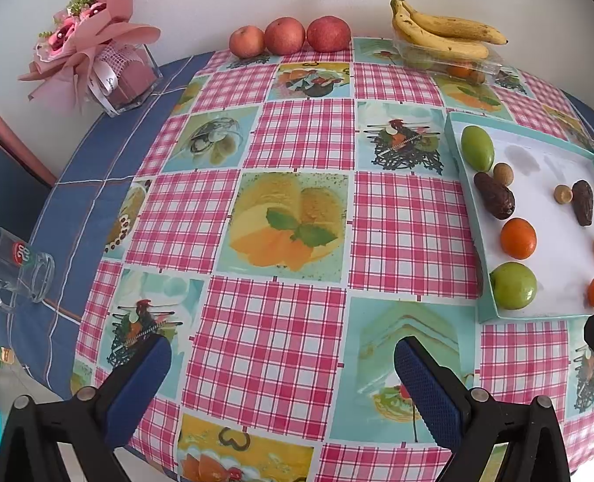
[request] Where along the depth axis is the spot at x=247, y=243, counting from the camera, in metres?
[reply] 0.25 metres.
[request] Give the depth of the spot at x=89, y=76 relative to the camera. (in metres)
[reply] 0.28 metres.
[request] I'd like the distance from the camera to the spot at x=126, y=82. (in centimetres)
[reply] 38 centimetres.
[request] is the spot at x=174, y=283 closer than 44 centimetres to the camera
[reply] Yes.
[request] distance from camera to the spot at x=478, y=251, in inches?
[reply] 7 inches.
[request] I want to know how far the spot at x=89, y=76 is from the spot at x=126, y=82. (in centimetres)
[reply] 10 centimetres.
